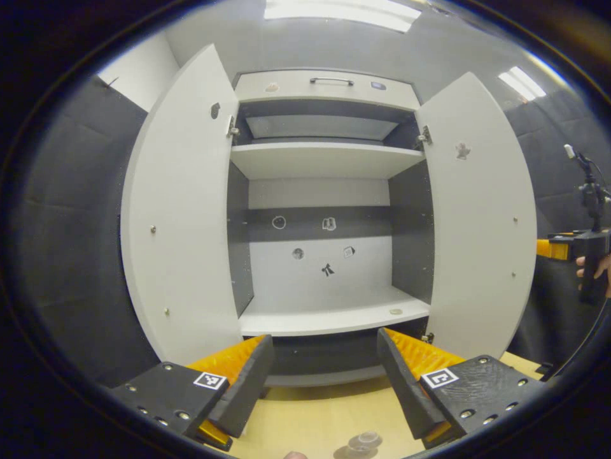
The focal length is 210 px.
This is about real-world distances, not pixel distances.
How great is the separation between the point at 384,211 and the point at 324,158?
1.105 ft

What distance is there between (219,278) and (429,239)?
1.655 ft

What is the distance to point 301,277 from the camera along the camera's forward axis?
695mm

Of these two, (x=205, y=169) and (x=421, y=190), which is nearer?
(x=205, y=169)

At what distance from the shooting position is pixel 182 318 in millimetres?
205

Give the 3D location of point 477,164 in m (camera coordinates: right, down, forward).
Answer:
(0.323, -0.143, 0.264)

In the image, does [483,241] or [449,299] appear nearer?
[483,241]

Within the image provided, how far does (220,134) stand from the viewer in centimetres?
34.7

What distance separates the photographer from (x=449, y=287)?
1.188 feet

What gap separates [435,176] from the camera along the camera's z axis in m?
0.409

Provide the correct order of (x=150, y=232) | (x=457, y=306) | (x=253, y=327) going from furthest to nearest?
1. (x=253, y=327)
2. (x=457, y=306)
3. (x=150, y=232)

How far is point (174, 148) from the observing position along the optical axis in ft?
0.653

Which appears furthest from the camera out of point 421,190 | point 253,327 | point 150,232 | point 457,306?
point 421,190

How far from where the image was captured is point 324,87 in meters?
0.423

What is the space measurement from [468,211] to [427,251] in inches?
7.80

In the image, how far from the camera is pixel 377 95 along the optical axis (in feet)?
1.398

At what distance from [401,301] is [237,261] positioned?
1.621 feet

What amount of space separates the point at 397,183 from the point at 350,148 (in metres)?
0.284

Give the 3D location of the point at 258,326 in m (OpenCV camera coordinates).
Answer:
(-0.117, 0.263, 0.432)

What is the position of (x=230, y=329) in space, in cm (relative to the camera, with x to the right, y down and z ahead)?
(-16.0, 23.5, 35.6)

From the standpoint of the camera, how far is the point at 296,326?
431 millimetres

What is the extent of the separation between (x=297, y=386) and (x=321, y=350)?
20.2 centimetres
